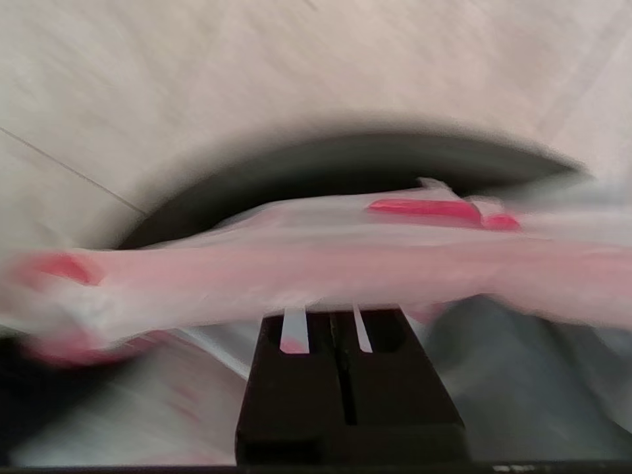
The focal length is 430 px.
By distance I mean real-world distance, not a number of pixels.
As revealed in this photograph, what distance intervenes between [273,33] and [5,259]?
16.06 inches

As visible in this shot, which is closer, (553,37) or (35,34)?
(553,37)

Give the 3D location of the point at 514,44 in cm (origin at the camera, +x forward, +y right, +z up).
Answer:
(35.6, 16.1, 15.7)

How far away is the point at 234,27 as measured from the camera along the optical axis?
39.0 cm

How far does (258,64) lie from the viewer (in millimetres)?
392

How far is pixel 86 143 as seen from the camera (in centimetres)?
43.4

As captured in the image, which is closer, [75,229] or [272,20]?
[272,20]

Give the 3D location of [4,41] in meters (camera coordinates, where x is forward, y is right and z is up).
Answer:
(0.425, -0.332, 0.209)

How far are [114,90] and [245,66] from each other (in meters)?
0.142

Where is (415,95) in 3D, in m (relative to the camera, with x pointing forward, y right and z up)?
(0.375, 0.085, 0.123)

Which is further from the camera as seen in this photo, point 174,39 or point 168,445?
point 168,445

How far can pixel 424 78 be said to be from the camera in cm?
37.1

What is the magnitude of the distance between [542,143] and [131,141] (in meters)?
0.384

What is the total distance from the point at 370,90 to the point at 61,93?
32.1cm

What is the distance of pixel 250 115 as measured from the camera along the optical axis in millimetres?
402

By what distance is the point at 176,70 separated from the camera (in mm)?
405

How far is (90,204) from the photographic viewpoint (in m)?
0.447

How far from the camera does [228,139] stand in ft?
1.343

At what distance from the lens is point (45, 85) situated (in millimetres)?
429

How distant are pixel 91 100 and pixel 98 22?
0.252 ft

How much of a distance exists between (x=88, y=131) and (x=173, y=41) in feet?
0.435
